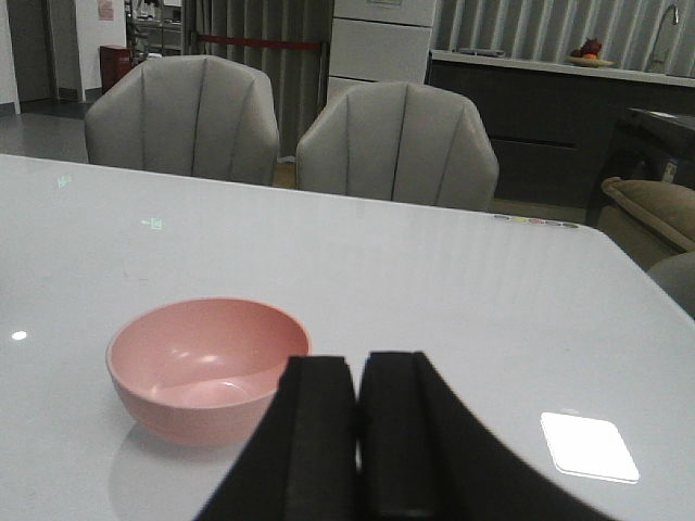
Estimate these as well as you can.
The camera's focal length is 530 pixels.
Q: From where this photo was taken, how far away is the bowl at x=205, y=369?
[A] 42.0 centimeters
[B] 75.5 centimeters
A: [A] 42.0 centimeters
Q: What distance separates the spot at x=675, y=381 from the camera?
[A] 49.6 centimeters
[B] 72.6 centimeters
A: [A] 49.6 centimeters
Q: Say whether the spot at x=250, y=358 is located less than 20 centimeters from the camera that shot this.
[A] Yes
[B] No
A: [B] No
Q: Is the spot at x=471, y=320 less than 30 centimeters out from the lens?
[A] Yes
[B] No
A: [B] No
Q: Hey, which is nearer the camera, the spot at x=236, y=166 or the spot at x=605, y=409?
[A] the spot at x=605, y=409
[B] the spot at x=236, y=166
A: [A] the spot at x=605, y=409
